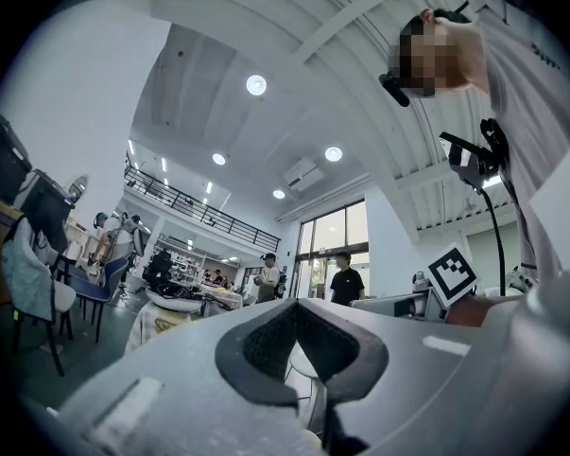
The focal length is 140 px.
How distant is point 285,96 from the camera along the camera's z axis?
3273 mm

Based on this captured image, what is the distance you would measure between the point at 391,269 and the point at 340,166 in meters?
3.900

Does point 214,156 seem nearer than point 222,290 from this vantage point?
No

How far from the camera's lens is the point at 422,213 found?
2.041 meters

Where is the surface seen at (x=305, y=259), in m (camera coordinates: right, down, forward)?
(0.825, 1.268, 5.569)

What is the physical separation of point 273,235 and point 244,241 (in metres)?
1.649

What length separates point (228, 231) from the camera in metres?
5.993

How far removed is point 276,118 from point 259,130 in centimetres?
75.6

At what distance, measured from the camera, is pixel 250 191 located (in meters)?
6.732

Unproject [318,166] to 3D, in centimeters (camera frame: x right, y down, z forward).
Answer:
(122.8, -230.6, 504.6)

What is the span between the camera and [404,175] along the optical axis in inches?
59.98

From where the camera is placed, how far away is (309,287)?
4947mm

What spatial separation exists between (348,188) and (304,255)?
309.3 centimetres

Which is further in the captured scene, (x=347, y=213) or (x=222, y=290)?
(x=347, y=213)

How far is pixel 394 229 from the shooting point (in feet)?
10.207

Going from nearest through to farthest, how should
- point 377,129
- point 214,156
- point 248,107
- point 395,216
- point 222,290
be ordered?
point 377,129 < point 222,290 < point 395,216 < point 248,107 < point 214,156

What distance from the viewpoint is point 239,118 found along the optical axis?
13.519ft

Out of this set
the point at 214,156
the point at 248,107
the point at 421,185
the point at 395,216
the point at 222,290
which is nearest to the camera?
the point at 421,185

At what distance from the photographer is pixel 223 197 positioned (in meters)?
7.060

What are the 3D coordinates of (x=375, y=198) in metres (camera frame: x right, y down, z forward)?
(2.817, -0.939, 3.922)

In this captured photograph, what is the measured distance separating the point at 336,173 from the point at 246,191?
4130mm

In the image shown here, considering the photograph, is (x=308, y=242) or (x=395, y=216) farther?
(x=308, y=242)

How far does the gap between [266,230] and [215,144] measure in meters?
4.469
